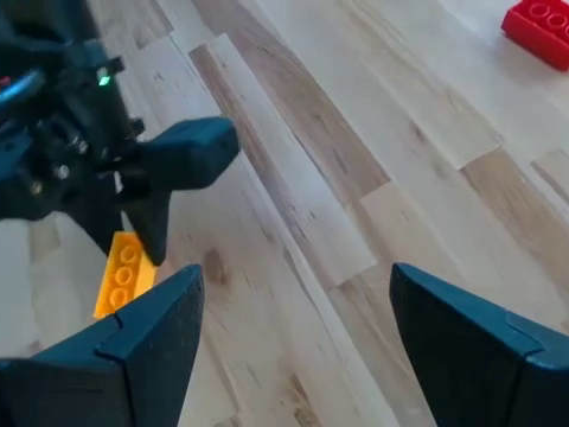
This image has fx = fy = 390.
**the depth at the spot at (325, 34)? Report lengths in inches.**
Its depth is about 14.3 inches.

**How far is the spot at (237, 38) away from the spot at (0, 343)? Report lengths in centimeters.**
Roughly 34.7 centimeters in a straight line.

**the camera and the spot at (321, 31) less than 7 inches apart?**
No

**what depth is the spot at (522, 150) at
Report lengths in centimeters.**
Depth: 29.1 centimeters.

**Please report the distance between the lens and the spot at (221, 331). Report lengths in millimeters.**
It's about 276 millimeters away.

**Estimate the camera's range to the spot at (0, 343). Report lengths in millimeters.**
It's 301 millimeters away.

